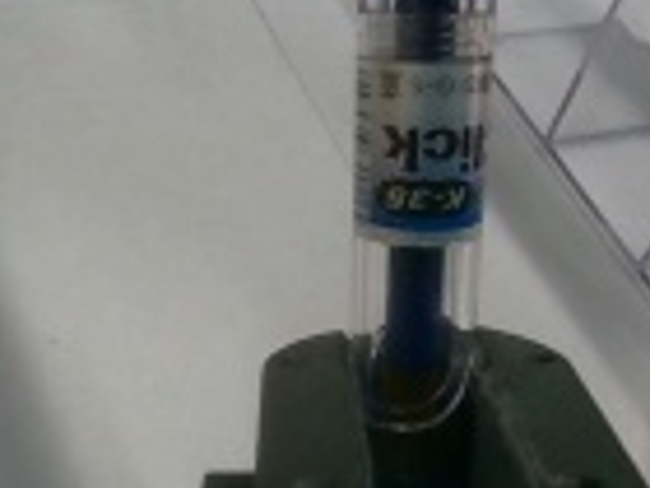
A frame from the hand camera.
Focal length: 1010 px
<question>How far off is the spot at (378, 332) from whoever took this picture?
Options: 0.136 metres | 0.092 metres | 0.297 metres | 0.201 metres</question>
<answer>0.092 metres</answer>
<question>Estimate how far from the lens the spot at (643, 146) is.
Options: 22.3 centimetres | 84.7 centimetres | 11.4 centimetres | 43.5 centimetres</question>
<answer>22.3 centimetres</answer>
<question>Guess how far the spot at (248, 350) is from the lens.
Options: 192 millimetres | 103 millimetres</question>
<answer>192 millimetres</answer>
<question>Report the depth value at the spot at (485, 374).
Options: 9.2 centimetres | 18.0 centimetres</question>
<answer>9.2 centimetres</answer>
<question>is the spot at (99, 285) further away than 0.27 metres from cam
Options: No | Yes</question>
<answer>No</answer>
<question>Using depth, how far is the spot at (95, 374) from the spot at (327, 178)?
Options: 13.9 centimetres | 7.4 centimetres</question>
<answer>7.4 centimetres</answer>
